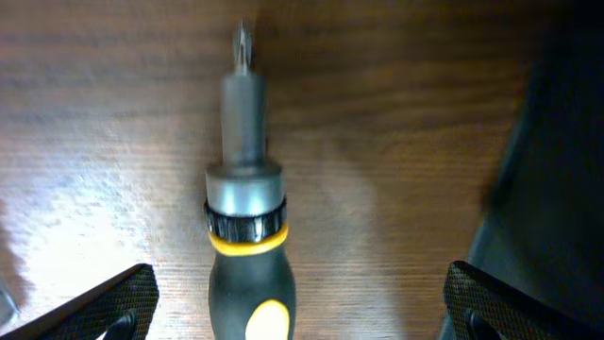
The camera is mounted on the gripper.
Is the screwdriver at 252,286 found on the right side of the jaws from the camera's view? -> Nope
